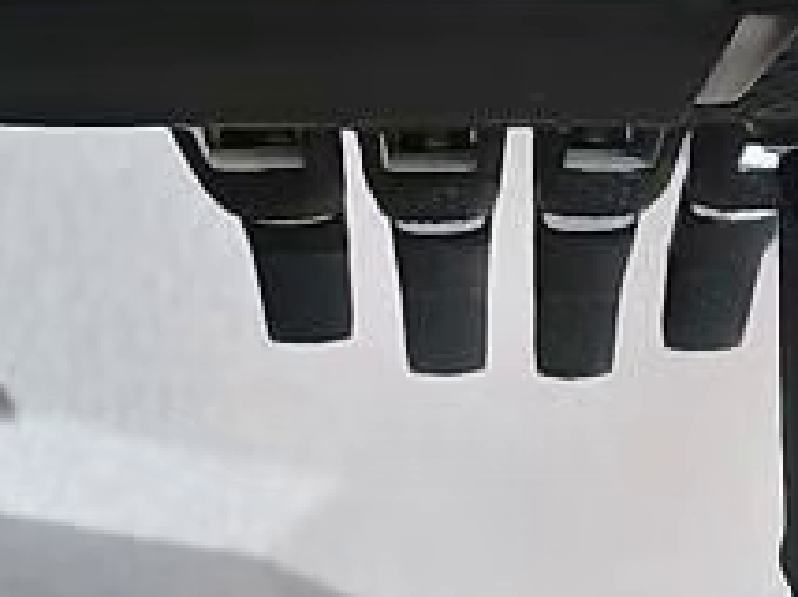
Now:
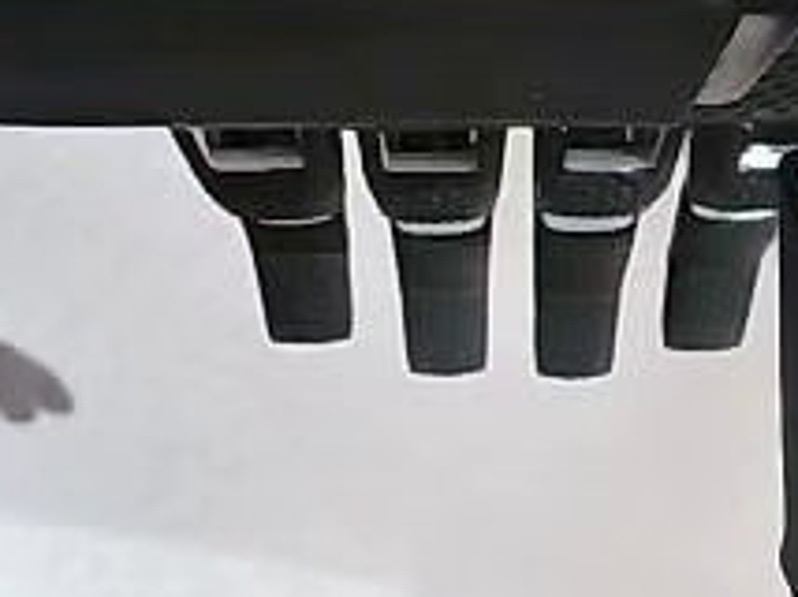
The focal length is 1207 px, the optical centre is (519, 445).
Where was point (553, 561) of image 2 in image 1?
[482, 458]
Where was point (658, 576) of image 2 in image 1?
[585, 477]
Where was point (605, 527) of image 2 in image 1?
[533, 427]
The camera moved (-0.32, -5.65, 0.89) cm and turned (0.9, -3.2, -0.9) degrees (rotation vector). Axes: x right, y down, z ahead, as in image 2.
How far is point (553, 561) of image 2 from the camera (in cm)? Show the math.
Match in image 1: (482, 458)
Lens distortion: small
Without the rotation = (482, 458) rotated by (-0.9, 3.2, 0.9) degrees = (549, 477)
Shift in y = 477 - 561 = -84 px
Pixels from centre = 477 - 445 = 32 px
Depth = (focal length × move down - pixels from centre × move ahead) / shift = (1207 × (-5.65) - 32 × 0.89) / (-84) = (-6819.55 - 28.48) / (-84) = -6848.03 / (-84) = 81.5 cm
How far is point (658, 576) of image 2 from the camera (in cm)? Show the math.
Match in image 1: (585, 477)
Lens distortion: small
Without the rotation = (585, 477) rotated by (-0.9, 3.2, 0.9) degrees = (652, 498)
Shift in y = 498 - 576 = -78 px
Pixels from centre = 498 - 445 = 53 px
Depth = (focal length × move down - pixels from centre × move ahead) / shift = (1207 × (-5.65) - 53 × 0.89) / (-78) = (-6819.55 - 47.17) / (-78) = -6866.72 / (-78) = 88.0 cm
